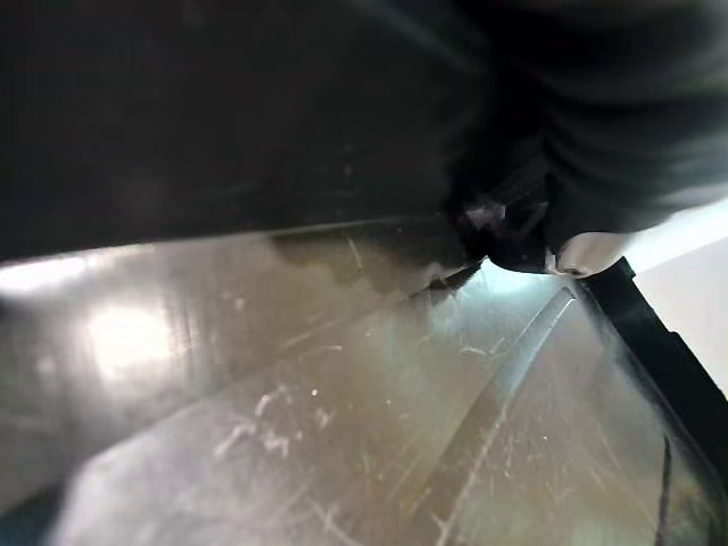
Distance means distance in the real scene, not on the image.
The direct distance between the spot at (199, 172) and the spot at (438, 271) works out to 7.0 cm.
Relative to the camera, the spot at (374, 388) sits at a depth of 8.8 cm.
From the lens, the spot at (27, 288) is about 5.3 cm away.
The camera sees the spot at (438, 271) at a depth of 10.6 cm.
Along the camera's viewing axis, the spot at (399, 114) is 7.7 cm out.
The z-distance from the camera to the spot at (199, 172) is 6.3 cm.
The camera depth at the spot at (319, 504) is 6.7 cm.
The actual distance between the spot at (374, 388) and the spot at (319, 504) is close to 2.9 cm.
